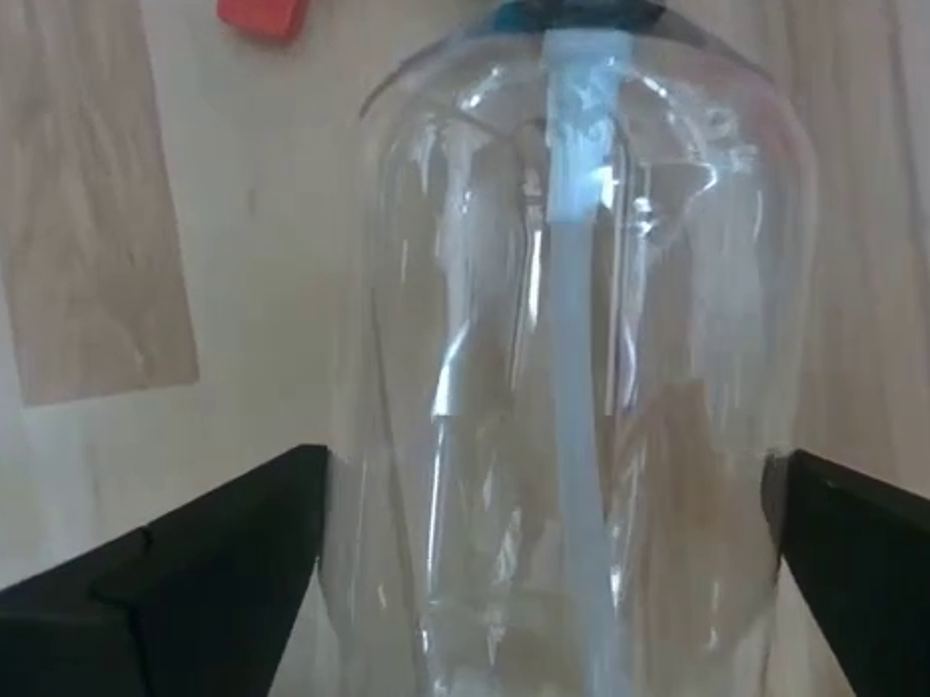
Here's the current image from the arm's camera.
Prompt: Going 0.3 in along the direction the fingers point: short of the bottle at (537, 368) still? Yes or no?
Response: Yes

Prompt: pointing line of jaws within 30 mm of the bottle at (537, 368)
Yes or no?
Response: Yes

